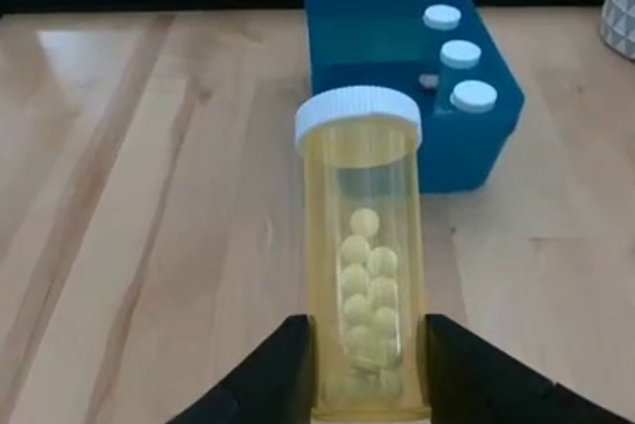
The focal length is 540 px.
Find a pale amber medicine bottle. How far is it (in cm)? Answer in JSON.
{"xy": [359, 122], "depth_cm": 10.5}
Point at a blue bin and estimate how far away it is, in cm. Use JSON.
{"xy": [366, 27], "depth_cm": 44.3}
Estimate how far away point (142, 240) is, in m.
0.338
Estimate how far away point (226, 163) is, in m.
0.385
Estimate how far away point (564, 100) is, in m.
0.426
